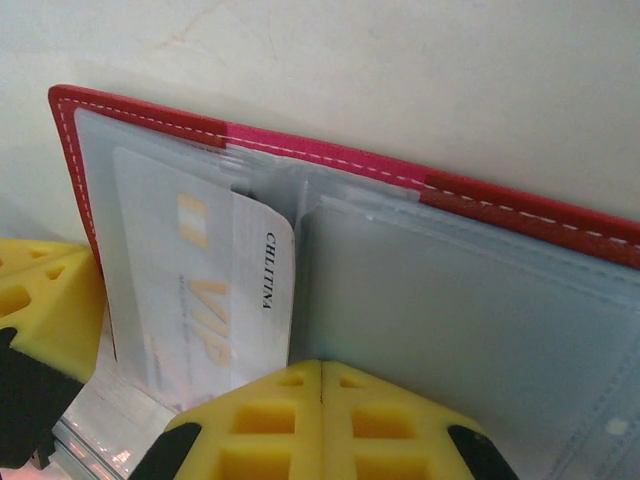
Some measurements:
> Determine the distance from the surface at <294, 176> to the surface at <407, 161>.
0.9 inches.
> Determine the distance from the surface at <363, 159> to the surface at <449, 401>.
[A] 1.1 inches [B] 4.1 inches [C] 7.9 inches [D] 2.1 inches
D
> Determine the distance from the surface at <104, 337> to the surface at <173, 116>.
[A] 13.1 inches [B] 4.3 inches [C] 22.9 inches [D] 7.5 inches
B
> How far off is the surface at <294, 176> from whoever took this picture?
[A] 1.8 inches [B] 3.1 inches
B
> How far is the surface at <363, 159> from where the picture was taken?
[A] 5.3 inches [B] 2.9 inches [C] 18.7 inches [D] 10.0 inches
B
